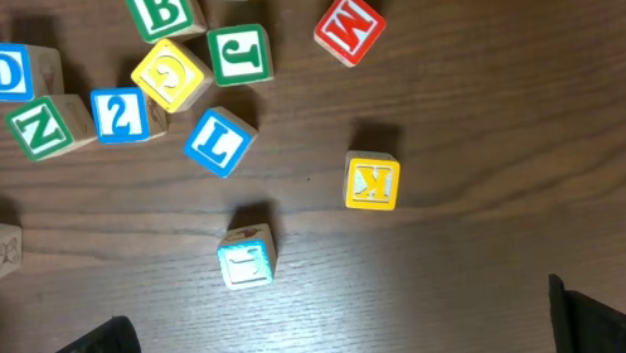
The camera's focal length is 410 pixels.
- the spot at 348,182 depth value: 24.4 centimetres
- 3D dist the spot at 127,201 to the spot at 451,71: 22.9 centimetres
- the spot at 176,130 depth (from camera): 26.8 centimetres
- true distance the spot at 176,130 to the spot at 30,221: 11.9 centimetres
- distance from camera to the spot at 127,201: 27.8 centimetres
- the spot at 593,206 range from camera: 27.7 centimetres
